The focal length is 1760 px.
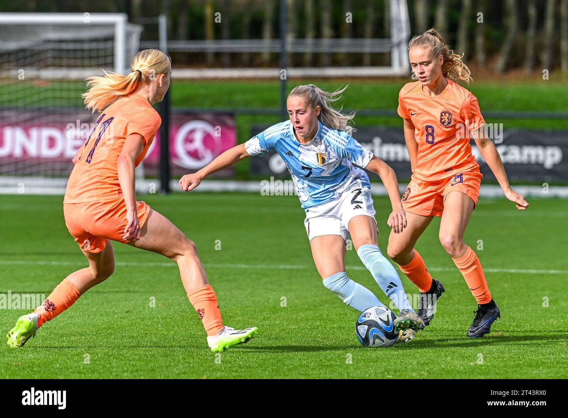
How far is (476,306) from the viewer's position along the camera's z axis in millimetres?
14594

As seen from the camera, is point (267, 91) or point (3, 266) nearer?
point (3, 266)

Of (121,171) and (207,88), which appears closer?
(121,171)

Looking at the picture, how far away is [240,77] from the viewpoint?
67250 millimetres

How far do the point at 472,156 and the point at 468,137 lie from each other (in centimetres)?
14

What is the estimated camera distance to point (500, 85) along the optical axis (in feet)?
251

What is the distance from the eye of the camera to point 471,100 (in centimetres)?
1217

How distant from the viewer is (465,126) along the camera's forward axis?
1215 cm

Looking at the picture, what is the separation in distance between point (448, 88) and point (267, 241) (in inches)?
455

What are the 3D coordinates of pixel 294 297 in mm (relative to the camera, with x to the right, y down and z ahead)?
(91, 786, 15656)

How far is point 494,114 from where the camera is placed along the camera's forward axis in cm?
3334

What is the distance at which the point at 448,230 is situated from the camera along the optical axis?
11820 mm

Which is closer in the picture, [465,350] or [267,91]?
[465,350]

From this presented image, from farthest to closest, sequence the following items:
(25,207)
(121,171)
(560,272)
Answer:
(25,207) > (560,272) > (121,171)

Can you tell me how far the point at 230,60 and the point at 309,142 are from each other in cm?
6403

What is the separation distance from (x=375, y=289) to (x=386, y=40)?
153 ft

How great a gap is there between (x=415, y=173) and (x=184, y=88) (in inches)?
2286

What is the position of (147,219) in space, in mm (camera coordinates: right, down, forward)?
(-815, 61, 10516)

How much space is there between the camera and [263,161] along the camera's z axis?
37.0m

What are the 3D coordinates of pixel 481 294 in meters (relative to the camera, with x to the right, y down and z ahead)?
(1.38, 0.60, 12.29)

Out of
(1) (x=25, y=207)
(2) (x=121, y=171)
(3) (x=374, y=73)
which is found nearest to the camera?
(2) (x=121, y=171)

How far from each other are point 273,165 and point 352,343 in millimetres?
24988
